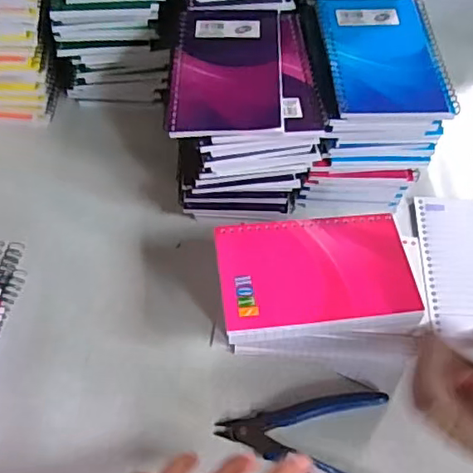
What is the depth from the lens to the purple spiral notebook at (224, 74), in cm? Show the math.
Edge pixels: (221, 10), (221, 134)
True size across the line of sight ≈ 9.3 cm
Size in the image = 134 - 10 = 124 px
Focal length ≈ 580 px
Distance = focal length × true size / size in the image = 580 × 9.3 / 124 = 43.5 cm
